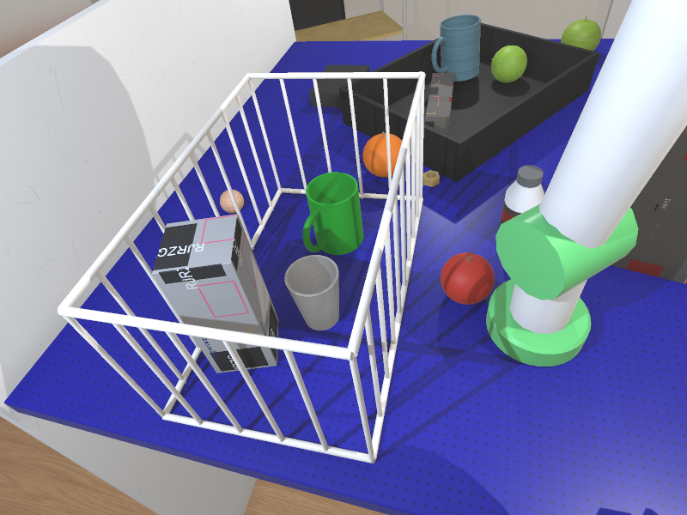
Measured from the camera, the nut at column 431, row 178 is 74.2 cm away.
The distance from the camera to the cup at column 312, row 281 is 57.8 cm.
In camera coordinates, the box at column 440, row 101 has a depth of 86.1 cm.
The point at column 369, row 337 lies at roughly 36.8 cm from the camera.
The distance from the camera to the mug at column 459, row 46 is 90.0 cm.
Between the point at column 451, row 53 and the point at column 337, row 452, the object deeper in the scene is the point at column 451, row 53.
